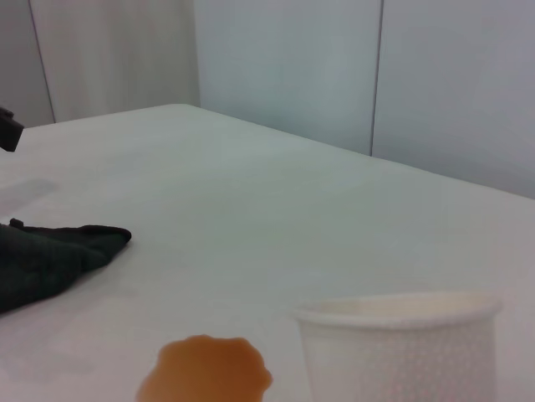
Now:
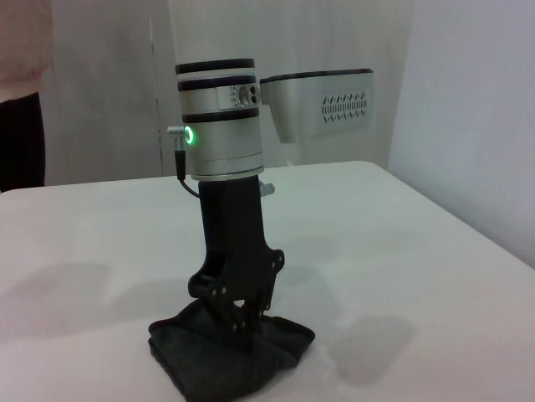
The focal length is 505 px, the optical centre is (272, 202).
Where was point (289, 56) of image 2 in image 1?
[80, 28]
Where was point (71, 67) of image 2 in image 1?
out of view
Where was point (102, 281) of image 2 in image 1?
out of view
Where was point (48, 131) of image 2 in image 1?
out of view
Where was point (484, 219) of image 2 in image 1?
[295, 125]
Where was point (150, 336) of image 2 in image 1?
out of view
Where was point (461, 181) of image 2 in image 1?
[269, 97]
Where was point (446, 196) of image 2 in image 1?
[260, 117]
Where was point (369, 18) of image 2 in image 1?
out of view
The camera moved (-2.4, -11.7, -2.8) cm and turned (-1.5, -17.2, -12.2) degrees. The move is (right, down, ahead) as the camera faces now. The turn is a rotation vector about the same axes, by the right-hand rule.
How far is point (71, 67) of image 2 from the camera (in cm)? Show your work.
Match in image 1: out of view, so can't triangulate
Depth: about 140.8 cm
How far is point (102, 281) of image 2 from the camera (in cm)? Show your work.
Match in image 1: out of view, so can't triangulate
Depth: about 51.4 cm
